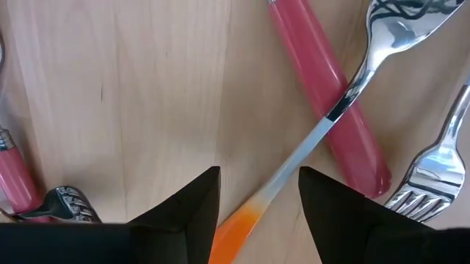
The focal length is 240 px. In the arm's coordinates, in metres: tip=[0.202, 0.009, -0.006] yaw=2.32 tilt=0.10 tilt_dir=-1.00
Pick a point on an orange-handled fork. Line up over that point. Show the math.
Orange-handled fork: pixel (294, 165)
Spot straight below the gripper: (259, 166)
Offset right in the image ≈ 0.015 m
Offset up in the image ≈ 0.005 m
Image right, in the arm's axes = (cos(yaw), sin(yaw)) = (cos(2.32), sin(2.32)) = (-0.681, 0.732)
Image up, in the arm's axes = (-sin(yaw), cos(yaw)) = (-0.732, -0.681)
Move = offset right × image right + offset up × image up = 0.015 × (-0.681, 0.732) + 0.005 × (-0.732, -0.681) = (-0.014, 0.008) m
Goal = tip + move = (0.202, 0.009) + (-0.014, 0.008) = (0.188, 0.017) m
Distance to move = √((-0.014)² + 0.008²) = 0.016 m
Already lined up (within 0.02 m)? 0.016 < 0.02, so yes
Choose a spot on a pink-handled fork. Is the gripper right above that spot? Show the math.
Pink-handled fork: pixel (331, 103)
Spot straight below the gripper: (259, 166)
Offset right in the image ≈ 0.027 m
Offset up in the image ≈ 0.035 m
Image right, in the arm's axes = (cos(yaw), sin(yaw)) = (cos(2.32), sin(2.32)) = (-0.681, 0.732)
Image up, in the arm's axes = (-sin(yaw), cos(yaw)) = (-0.732, -0.681)
Move = offset right × image right + offset up × image up = 0.027 × (-0.681, 0.732) + 0.035 × (-0.732, -0.681) = (-0.044, -0.004) m
Goal = tip + move = (0.202, 0.009) + (-0.044, -0.004) = (0.158, 0.005) m
Distance to move = √((-0.044)² + (-0.004)²) = 0.044 m
Lined up (within 0.02 m)? 0.044 ≥ 0.02, so no
